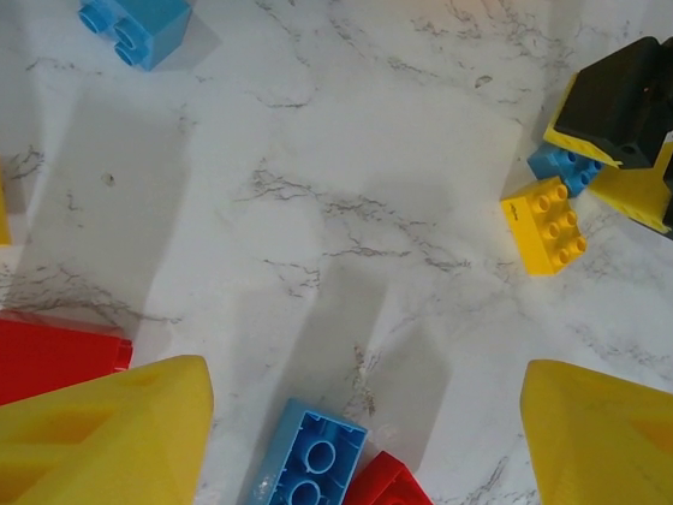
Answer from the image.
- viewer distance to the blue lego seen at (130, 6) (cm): 15.7
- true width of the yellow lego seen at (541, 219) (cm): 3.6
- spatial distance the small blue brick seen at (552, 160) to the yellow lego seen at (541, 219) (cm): 3.9
